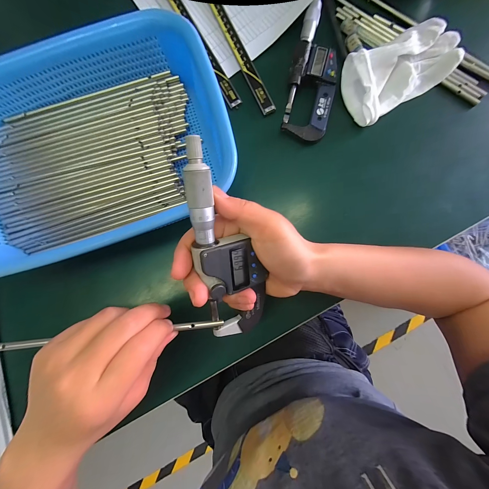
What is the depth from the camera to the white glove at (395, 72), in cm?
25.2
